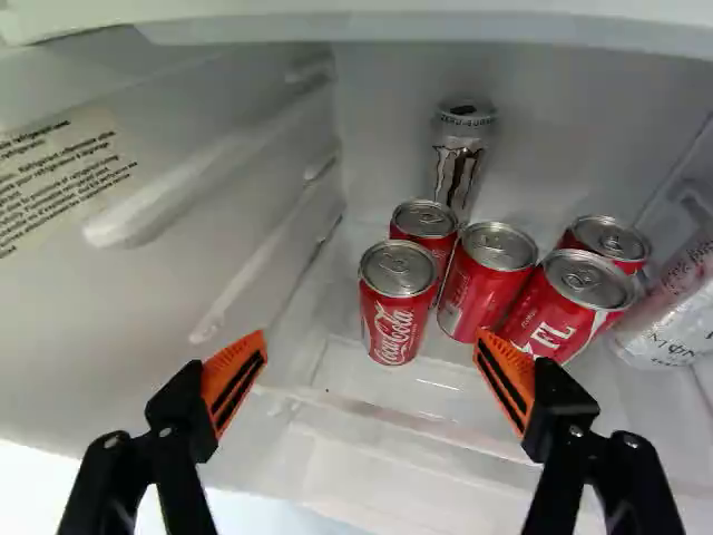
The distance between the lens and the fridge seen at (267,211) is 23 centimeters.
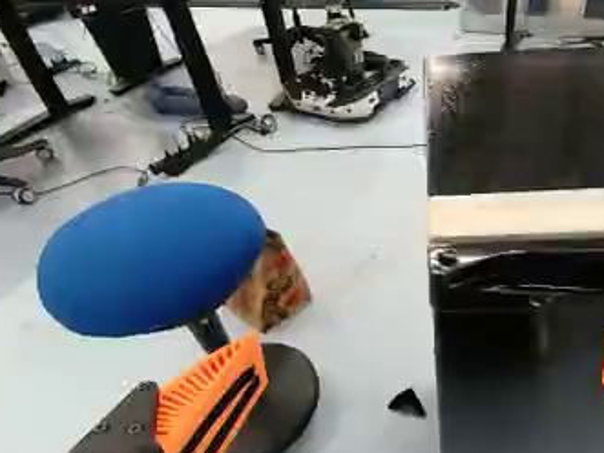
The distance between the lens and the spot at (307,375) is 103 centimeters.
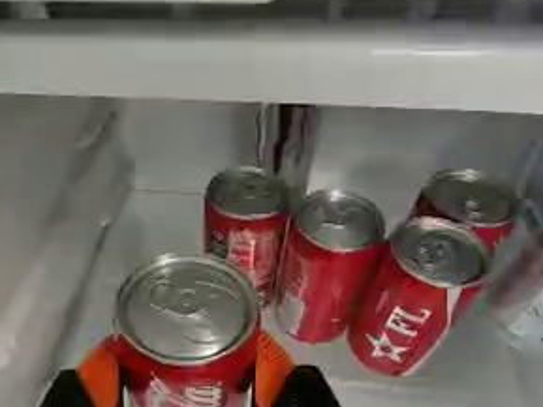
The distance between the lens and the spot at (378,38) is 12 centimeters.
